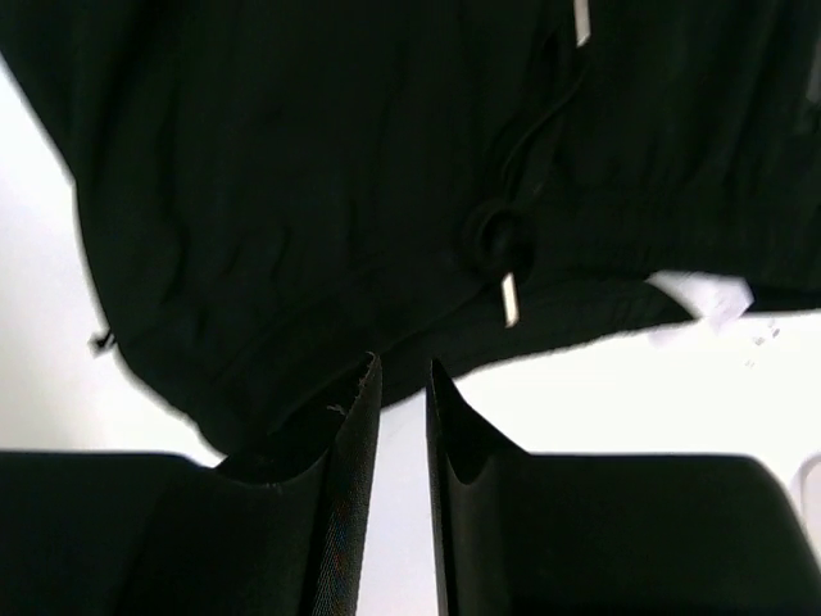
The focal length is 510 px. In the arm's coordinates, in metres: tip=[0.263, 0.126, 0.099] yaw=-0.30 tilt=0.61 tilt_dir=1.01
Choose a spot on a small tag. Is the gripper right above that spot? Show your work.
Small tag: pixel (716, 300)
Going straight down, the gripper lands at: (377, 295)
Gap right in the image ≈ 0.175 m
Gap up in the image ≈ -0.011 m
Image right, in the arm's axes = (cos(yaw), sin(yaw)) = (cos(-0.30), sin(-0.30)) = (0.955, -0.296)
Image up, in the arm's axes = (-sin(yaw), cos(yaw)) = (0.296, 0.955)
Move = gap right × image right + gap up × image up = 0.175 × (0.955, -0.296) + (-0.011) × (0.296, 0.955) = (0.164, -0.062) m
New position = tip + move = (0.263, 0.126) + (0.164, -0.062) = (0.427, 0.064) m
Length of the move = √(0.164² + (-0.062)²) = 0.175 m
Lined up (within 0.02 m)? 0.175 ≥ 0.02, so no
